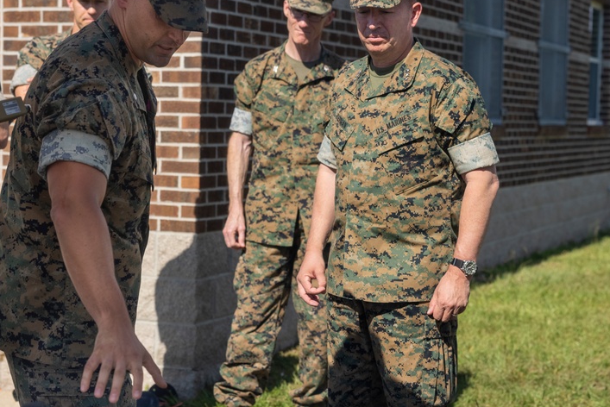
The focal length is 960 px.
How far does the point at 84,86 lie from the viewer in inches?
99.4

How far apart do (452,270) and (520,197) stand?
27.8 feet

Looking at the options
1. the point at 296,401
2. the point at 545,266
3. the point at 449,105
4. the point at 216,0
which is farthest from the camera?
the point at 545,266

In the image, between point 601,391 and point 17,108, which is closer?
point 17,108

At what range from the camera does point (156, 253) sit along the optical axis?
19.7ft

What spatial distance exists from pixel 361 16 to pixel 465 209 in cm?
88

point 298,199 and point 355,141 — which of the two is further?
point 298,199

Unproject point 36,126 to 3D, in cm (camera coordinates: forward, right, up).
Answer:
(258, -73, 21)

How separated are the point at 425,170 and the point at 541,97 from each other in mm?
9489

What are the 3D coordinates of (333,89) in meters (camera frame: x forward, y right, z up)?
(4.19, 0.12, 0.50)

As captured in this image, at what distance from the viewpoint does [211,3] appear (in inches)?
237

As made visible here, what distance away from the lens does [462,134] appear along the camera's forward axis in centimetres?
374

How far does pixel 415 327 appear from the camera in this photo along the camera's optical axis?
3.79 meters

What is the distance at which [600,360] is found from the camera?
7241 millimetres

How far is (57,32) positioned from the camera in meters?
6.01

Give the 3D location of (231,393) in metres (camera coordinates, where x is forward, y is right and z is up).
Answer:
(5.09, -0.39, -1.01)

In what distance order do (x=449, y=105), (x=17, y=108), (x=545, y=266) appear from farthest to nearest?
(x=545, y=266), (x=449, y=105), (x=17, y=108)

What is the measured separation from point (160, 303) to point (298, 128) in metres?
1.49

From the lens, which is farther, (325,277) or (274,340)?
(274,340)

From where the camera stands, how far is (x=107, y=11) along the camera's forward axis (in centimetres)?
280

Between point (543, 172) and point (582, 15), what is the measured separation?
3.21 m

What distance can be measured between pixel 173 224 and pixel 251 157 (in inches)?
28.3

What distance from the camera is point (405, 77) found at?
12.7 ft
